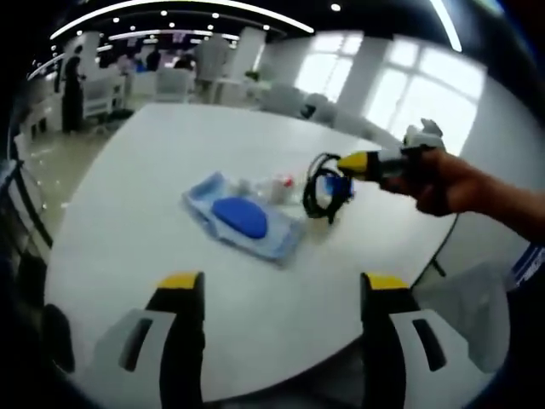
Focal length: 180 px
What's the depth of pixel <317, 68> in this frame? ~125.2 in.
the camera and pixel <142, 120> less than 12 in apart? No.
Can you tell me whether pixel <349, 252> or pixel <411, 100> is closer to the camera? Pixel <349, 252>.
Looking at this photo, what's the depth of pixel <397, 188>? ~8.7 in.
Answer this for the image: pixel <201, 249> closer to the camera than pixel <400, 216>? Yes.
